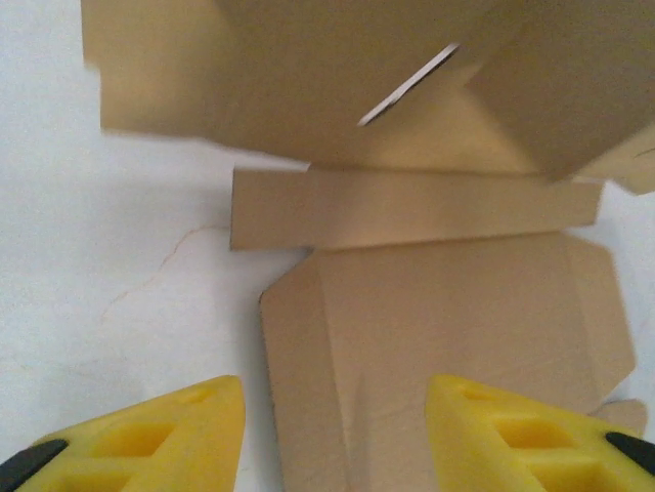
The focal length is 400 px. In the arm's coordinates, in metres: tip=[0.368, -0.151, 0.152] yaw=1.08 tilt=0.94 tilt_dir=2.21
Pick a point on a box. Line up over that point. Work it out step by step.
Box: at (440, 309)
Where the gripper would land: (202, 398)
Gap right in the picture ≈ 0.167 m
Gap up in the picture ≈ 0.061 m
Picture right, in the arm's axes = (cos(yaw), sin(yaw)) = (cos(1.08), sin(1.08)) = (0.471, 0.882)
Picture up, in the arm's axes = (-sin(yaw), cos(yaw)) = (-0.882, 0.471)
Move = gap right × picture right + gap up × picture up = 0.167 × (0.471, 0.882) + 0.061 × (-0.882, 0.471) = (0.025, 0.176) m
Target = tip + move = (0.368, -0.151) + (0.025, 0.176) = (0.393, 0.025) m
Length of the move = √(0.025² + 0.176²) = 0.178 m
Lined up already (within 0.02 m)? 0.178 ≥ 0.02, so no
